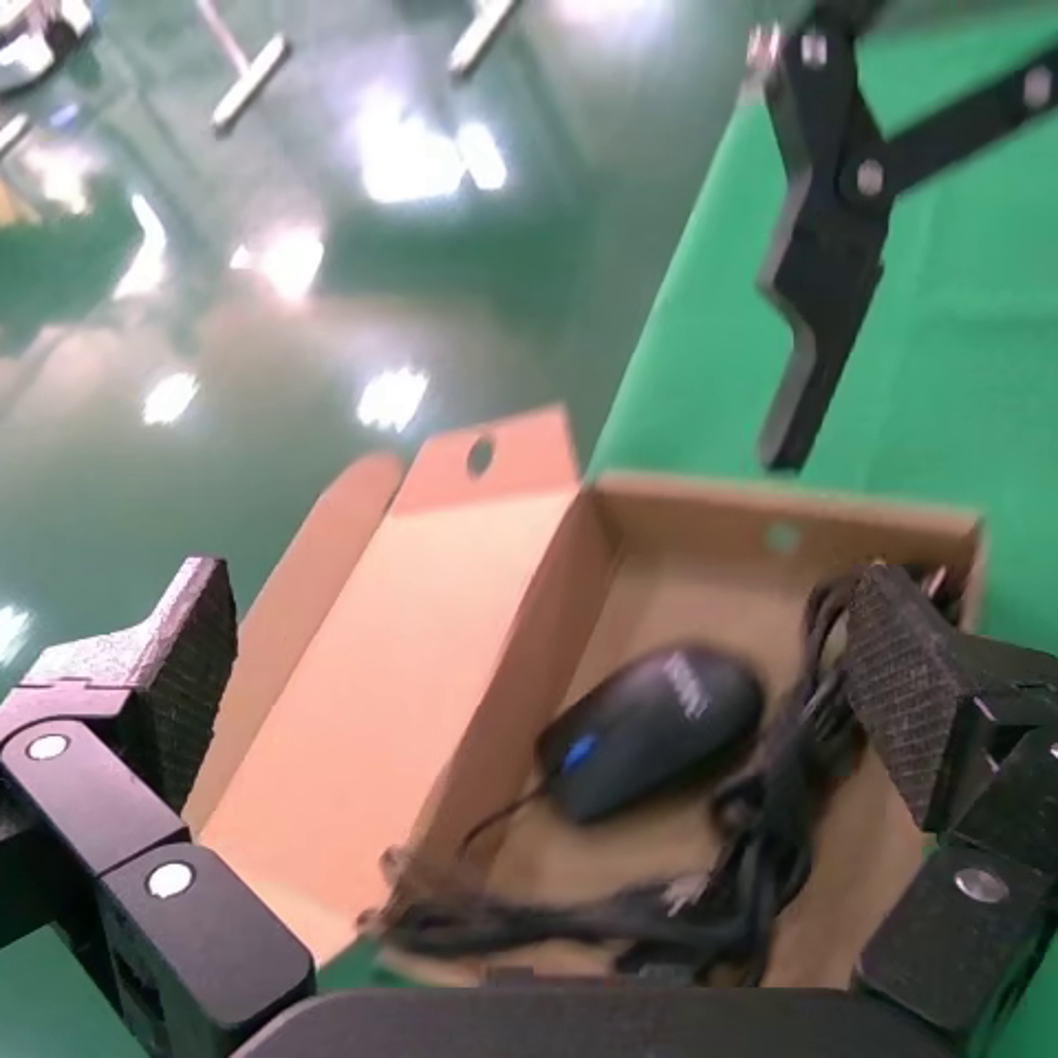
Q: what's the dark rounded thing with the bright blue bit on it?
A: It's a black corded computer mouse with a blue scroll wheel.
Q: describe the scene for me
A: An open cardboard box sits on a green surface with a black computer mouse and bundled dark cables inside. Black gripper jaws reach in from the bottom left and right, and another black jointed finger is at the top right. A shiny green floor with bright light reflections fills the upper left.
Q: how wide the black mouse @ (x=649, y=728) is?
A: 2.3 in
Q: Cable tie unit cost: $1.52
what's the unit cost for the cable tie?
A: The cable tie costs $1.52 per unit.
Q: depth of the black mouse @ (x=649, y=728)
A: 16.1 in
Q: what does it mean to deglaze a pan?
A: loosening browned bits with liquid
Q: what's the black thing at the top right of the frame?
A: a jointed black gripper finger
